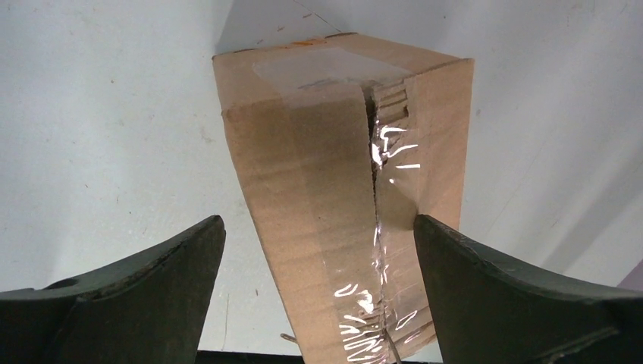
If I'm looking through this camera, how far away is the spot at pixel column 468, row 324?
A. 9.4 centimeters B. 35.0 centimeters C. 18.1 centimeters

A. 9.4 centimeters

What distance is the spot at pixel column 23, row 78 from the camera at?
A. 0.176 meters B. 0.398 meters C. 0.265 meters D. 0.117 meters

A. 0.176 meters

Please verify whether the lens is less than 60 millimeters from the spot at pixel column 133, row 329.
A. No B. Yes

A. No

